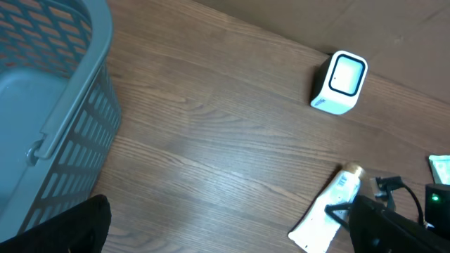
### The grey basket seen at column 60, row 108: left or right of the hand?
left

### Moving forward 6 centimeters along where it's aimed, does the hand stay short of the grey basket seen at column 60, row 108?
yes

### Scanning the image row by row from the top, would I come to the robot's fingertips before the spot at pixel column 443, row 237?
yes

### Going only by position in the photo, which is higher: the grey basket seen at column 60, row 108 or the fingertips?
the grey basket seen at column 60, row 108

